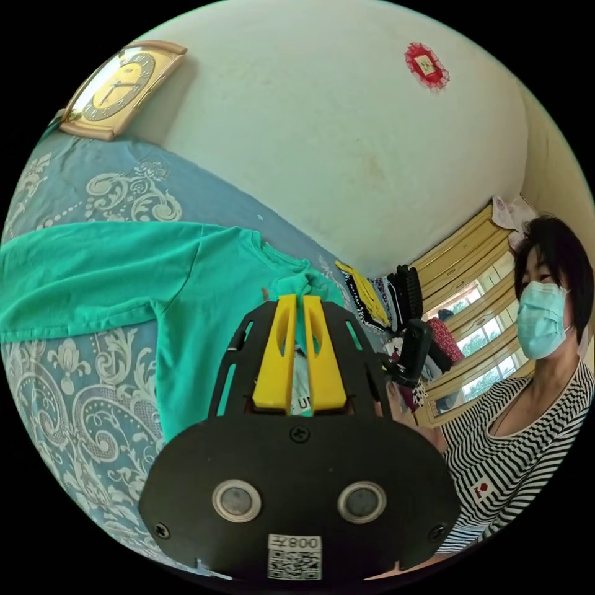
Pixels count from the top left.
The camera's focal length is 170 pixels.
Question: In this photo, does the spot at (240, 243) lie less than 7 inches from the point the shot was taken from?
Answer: no

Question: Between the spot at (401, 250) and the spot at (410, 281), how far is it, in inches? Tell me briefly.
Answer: The distance is about 15.2 inches.

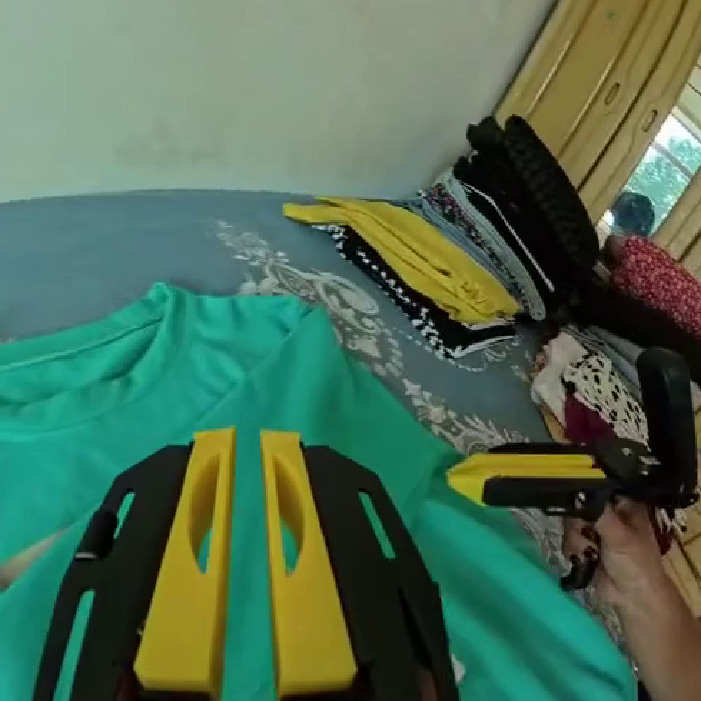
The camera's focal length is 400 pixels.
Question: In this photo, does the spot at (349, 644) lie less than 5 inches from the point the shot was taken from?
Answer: yes

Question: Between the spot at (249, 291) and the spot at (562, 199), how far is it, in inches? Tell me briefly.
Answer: The distance is about 32.1 inches.

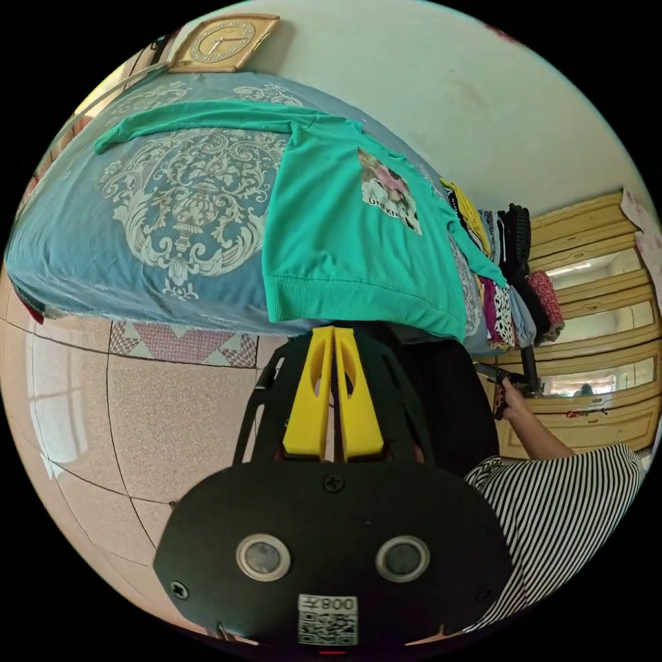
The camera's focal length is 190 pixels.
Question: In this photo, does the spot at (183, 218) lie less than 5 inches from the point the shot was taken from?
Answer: no

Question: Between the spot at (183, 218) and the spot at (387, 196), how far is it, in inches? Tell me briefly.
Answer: The distance is about 20.3 inches.

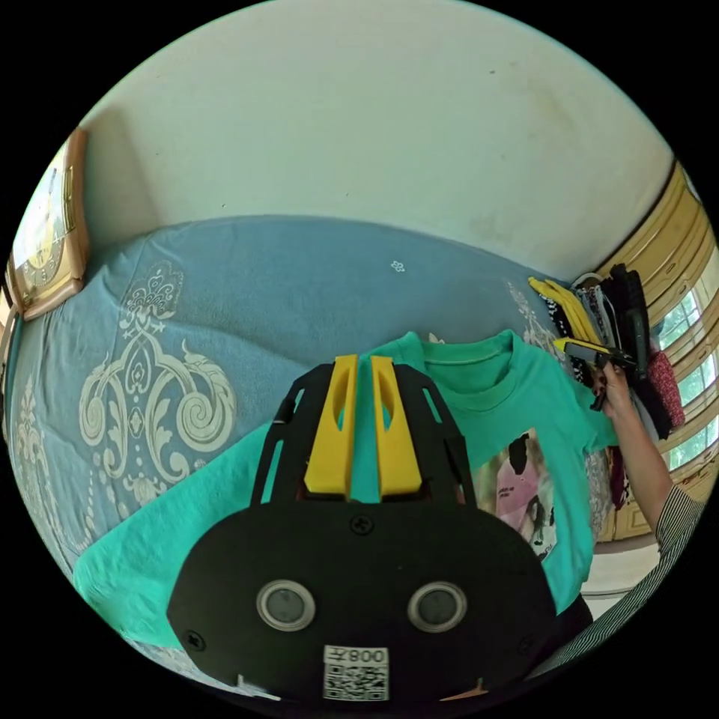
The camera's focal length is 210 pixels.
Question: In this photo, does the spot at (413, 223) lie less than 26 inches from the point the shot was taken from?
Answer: yes

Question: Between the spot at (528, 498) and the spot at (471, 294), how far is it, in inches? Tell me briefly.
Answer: The distance is about 15.8 inches.

